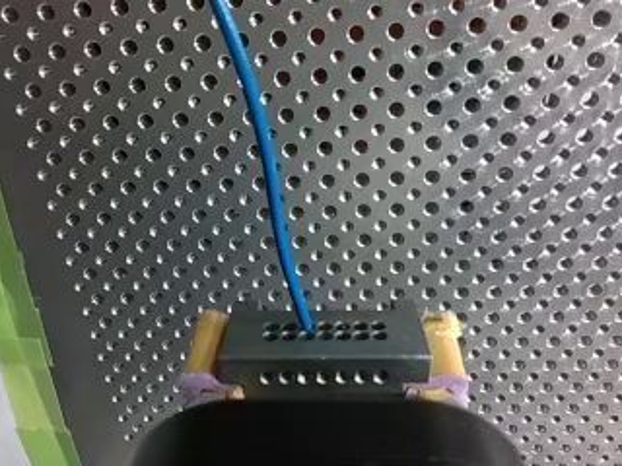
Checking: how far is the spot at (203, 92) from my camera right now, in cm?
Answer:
About 32.5 cm from the camera.
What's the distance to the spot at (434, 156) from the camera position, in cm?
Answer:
About 33.0 cm from the camera.
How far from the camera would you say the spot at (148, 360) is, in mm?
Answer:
Around 417 mm.
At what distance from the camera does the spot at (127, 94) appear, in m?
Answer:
Approximately 0.329 m.
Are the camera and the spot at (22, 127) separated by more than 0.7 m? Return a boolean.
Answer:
false
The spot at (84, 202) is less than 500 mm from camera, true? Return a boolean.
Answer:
true
